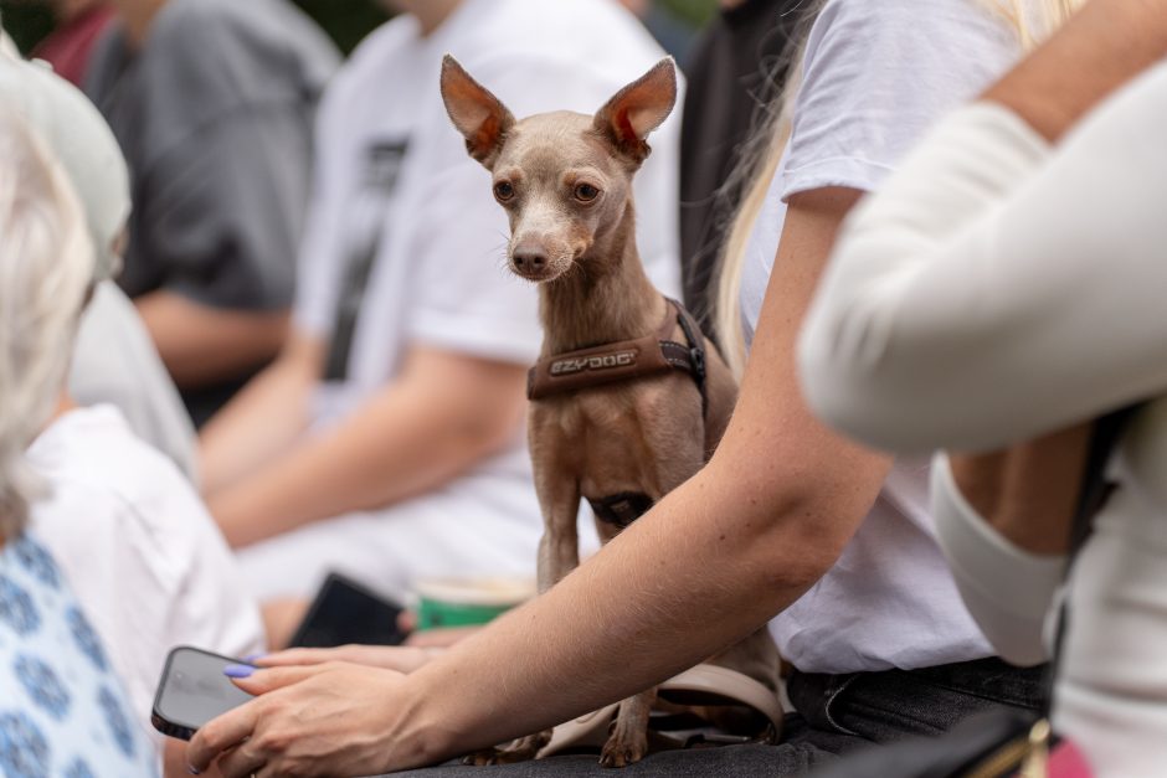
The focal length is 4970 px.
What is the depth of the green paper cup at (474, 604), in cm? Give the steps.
Endpoints: (414, 605), (534, 595)
True size ≈ 7.4 cm
Apparent size = √((534 - 414)² + (605 - 595)²) = 120 px
Distance from the camera = focal length × true size / apparent size = 4970 × 7.4 / 120 = 306.5 cm
